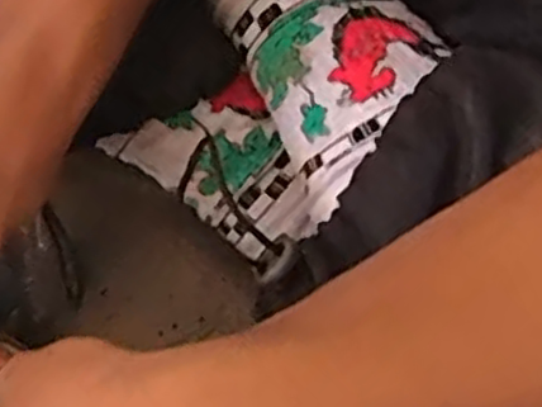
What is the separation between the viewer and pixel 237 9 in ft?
1.220

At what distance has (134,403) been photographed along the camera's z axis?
0.745 ft

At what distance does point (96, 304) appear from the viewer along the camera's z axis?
1.382ft

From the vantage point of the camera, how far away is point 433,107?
0.317m

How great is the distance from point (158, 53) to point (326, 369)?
20.6 centimetres

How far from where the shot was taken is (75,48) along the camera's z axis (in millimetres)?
300

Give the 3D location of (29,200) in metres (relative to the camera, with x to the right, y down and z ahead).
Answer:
(-0.092, -0.001, 0.310)

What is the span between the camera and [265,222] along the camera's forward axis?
0.391 meters

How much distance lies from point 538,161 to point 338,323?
7.2 cm

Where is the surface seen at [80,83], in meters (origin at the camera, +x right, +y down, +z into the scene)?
(-0.072, -0.045, 0.307)

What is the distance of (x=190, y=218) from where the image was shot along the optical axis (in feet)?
1.475

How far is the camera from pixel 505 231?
0.730ft

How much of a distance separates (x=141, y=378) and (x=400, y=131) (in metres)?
0.140

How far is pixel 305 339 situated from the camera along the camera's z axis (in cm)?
22.5

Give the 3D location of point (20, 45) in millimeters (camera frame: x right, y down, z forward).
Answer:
(-92, -58, 295)
